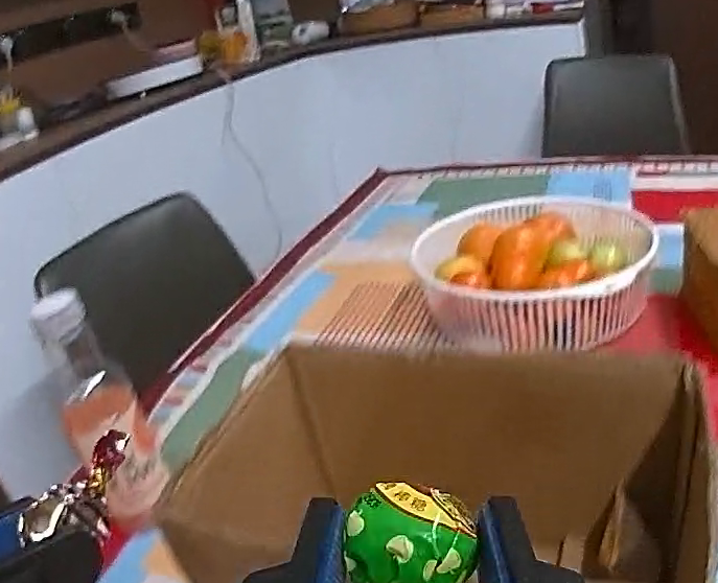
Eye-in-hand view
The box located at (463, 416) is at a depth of 34.5cm.
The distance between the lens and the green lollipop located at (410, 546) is 10.3cm.
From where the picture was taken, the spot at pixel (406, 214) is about 103.2cm away.
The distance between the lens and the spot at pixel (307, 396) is 38.3cm.
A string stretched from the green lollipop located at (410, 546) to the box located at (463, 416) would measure 24.8cm.
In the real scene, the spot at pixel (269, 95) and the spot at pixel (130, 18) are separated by 55.6cm, point to point.
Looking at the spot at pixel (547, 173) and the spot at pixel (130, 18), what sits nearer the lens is the spot at pixel (547, 173).
